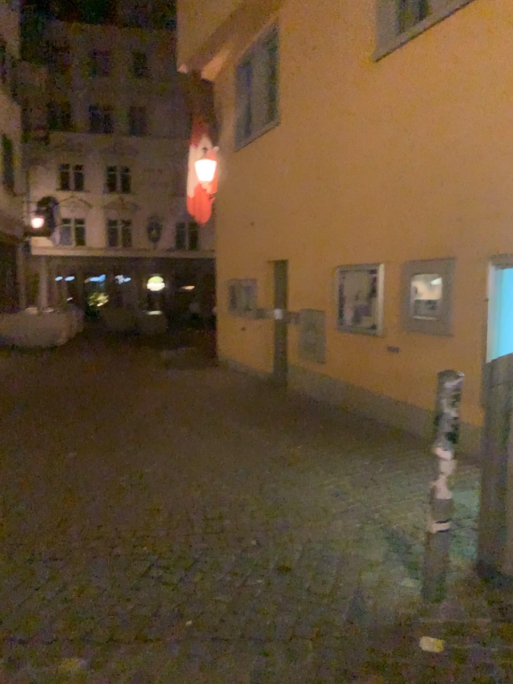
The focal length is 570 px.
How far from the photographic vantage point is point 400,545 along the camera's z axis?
11.3 feet

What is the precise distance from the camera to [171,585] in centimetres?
300

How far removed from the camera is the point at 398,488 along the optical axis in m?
4.40

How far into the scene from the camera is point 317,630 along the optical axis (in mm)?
2590

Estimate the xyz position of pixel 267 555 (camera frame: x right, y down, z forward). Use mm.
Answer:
(68, 1283, 3309)

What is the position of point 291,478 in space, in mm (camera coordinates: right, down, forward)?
(295, 1183, 4695)

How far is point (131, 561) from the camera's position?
327cm

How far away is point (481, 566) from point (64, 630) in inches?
82.5

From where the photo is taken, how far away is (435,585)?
9.77 feet

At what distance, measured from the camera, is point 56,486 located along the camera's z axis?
14.6 feet

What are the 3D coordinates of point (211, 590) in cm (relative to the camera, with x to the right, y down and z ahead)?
(-23, 132, 294)

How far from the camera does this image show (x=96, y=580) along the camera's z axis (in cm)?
306

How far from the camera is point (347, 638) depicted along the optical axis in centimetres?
253

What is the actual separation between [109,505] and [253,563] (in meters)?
1.36
